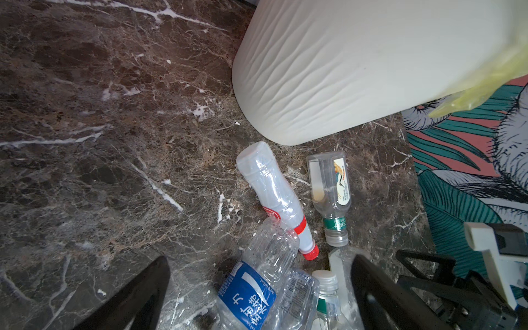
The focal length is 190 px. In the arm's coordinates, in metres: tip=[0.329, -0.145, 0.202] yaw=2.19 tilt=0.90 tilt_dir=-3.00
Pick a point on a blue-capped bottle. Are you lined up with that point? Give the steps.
Blue-capped bottle: pixel (246, 298)
Where the gripper would land if lowered vertically: (190, 237)
Gap right in the picture ≈ 0.056 m
Gap up in the picture ≈ -0.059 m
Picture right, in the arm's axes = (cos(yaw), sin(yaw)) = (cos(2.19), sin(2.19)) = (-0.580, 0.814)
Picture up, in the arm's axes = (-sin(yaw), cos(yaw)) = (-0.814, -0.580)
Move = gap right × picture right + gap up × picture up = 0.056 × (-0.580, 0.814) + (-0.059) × (-0.814, -0.580) = (0.016, 0.080) m
Goal = tip + move = (0.329, -0.145) + (0.016, 0.080) = (0.345, -0.065) m
Length of the move = √(0.016² + 0.080²) = 0.082 m
Lined up (within 0.02 m)? 0.082 ≥ 0.02, so no
